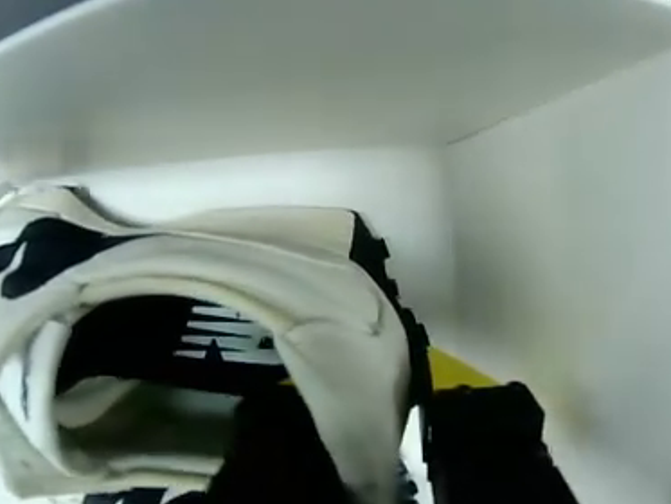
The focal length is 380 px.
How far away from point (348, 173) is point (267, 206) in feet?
0.12

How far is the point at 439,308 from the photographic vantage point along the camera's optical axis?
0.556ft

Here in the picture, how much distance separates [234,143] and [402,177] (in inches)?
2.87

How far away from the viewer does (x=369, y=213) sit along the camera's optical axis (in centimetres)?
16.5

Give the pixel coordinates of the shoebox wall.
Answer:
[558, 206]

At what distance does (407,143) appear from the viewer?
0.15 meters

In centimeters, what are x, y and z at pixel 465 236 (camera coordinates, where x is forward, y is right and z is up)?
(15.4, 5.5, 0.6)

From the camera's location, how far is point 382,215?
16.5cm

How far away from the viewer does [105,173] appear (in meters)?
0.17

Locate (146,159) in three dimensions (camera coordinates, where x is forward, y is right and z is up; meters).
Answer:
(0.153, -0.087, 0.039)

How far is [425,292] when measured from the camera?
6.65 inches

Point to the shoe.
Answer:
(164, 333)

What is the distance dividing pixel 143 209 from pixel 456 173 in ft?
0.49

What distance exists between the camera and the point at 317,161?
16.4 centimetres

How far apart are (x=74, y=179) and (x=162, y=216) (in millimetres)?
65

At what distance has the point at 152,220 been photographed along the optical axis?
0.17 metres
